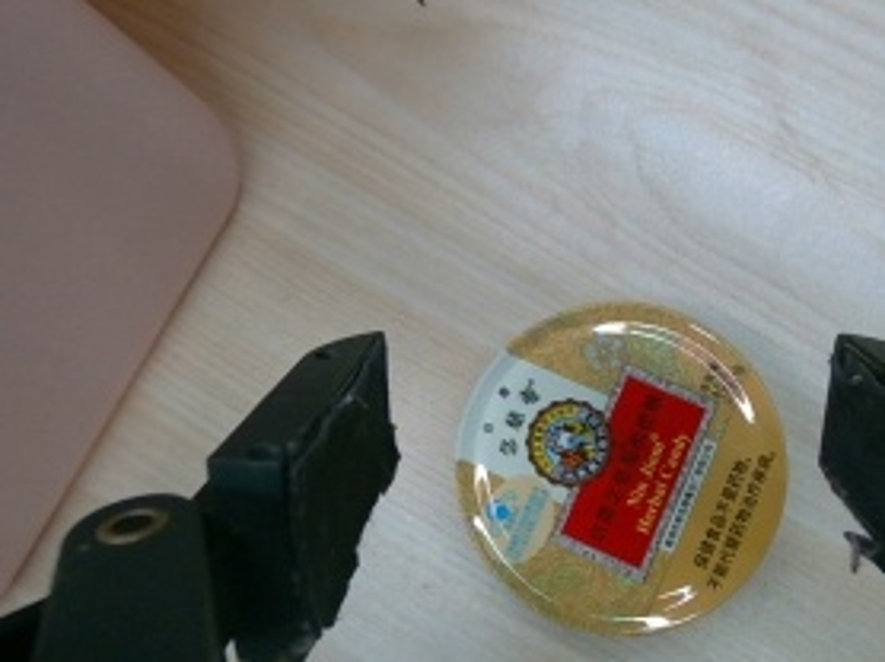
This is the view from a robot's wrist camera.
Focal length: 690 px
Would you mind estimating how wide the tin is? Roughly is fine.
7 cm
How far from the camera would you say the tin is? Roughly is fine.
14 cm
